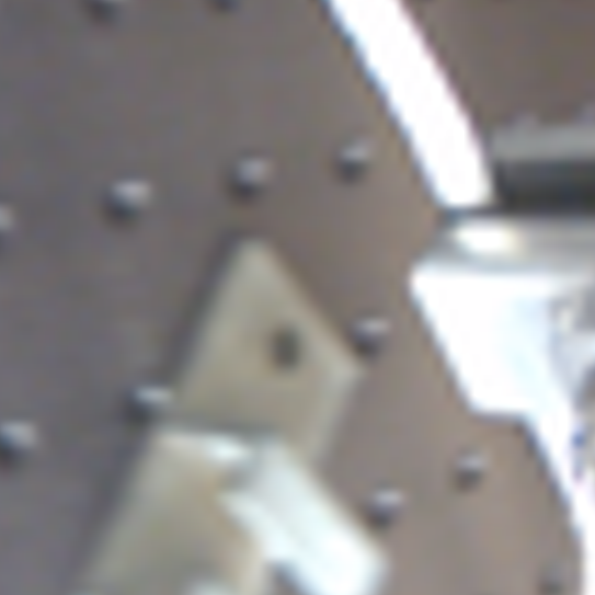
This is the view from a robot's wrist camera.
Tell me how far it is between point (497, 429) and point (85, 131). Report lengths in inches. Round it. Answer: I'd say 4 inches.
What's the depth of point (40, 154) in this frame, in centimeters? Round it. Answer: Around 18 centimeters.
